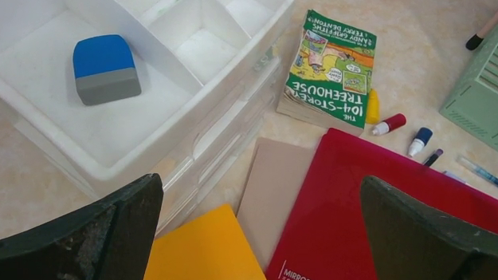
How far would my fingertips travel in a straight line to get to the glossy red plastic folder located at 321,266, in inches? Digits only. 11.2
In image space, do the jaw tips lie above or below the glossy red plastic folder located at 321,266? above
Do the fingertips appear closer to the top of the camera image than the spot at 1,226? yes
